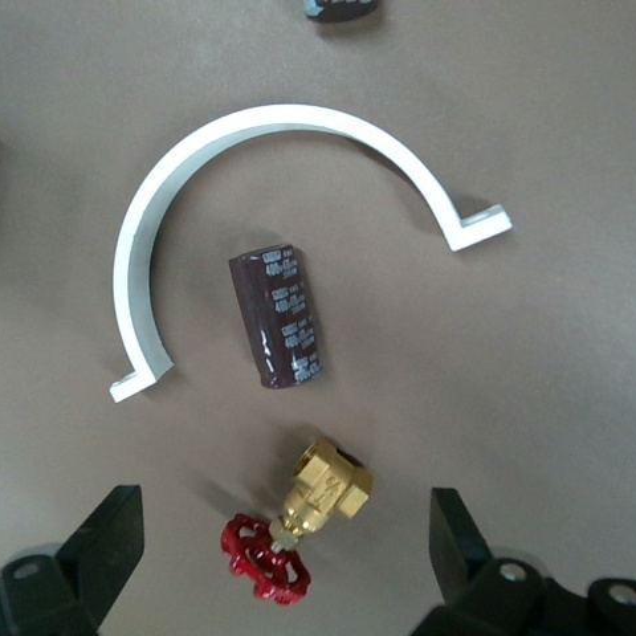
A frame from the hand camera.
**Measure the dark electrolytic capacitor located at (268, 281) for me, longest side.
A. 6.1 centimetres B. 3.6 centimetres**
A.

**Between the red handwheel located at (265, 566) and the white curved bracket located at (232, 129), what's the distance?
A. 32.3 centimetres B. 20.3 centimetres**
B.

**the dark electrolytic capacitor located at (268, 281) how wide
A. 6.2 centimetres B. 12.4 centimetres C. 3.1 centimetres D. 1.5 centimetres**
C.

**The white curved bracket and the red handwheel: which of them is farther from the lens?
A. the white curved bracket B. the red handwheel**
B.

